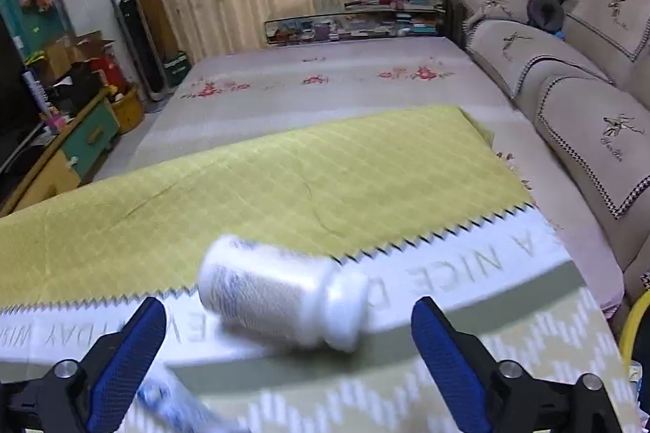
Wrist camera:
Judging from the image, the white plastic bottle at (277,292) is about 89 mm long.
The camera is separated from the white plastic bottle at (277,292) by 155 mm.
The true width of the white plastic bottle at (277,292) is 45 mm.
